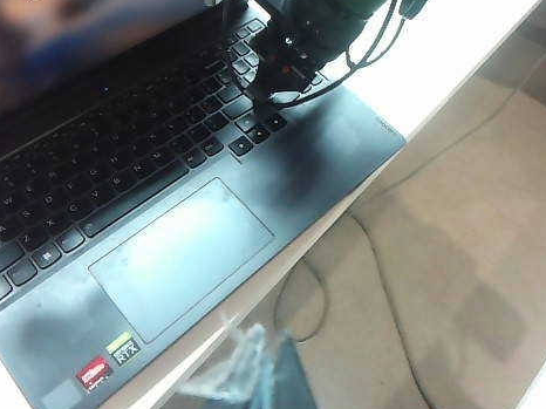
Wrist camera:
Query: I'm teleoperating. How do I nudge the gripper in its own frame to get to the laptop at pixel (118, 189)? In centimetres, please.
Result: left by 16.4 / down by 17.3 / forward by 29.7
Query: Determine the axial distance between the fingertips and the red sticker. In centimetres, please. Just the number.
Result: 17.4
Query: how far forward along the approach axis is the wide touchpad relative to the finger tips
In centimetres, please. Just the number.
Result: 24.6
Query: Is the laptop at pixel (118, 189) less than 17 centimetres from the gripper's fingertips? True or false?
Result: False.
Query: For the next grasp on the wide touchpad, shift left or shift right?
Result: left
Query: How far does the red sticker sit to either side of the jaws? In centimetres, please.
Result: left by 14.6
